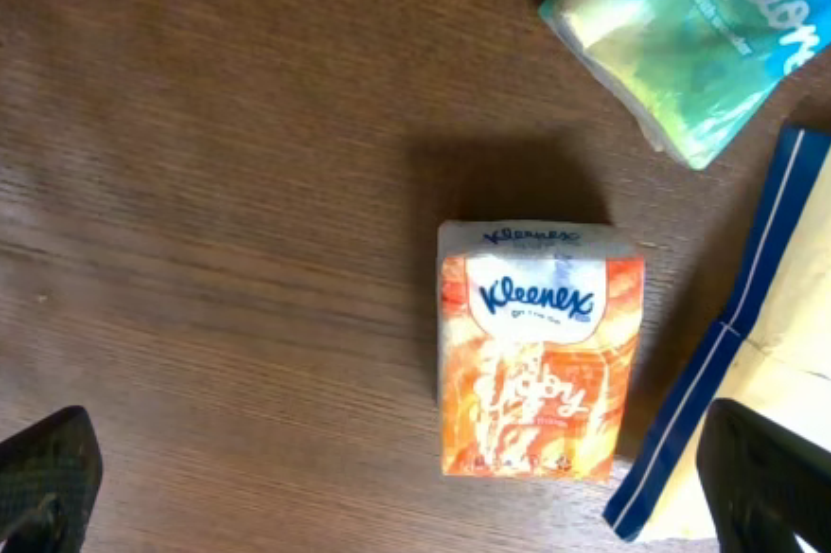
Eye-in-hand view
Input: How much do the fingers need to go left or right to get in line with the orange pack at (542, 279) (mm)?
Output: Right 35 mm
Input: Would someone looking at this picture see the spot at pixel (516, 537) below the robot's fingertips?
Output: Yes
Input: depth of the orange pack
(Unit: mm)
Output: 155 mm
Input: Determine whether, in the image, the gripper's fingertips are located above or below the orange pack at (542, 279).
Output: Below
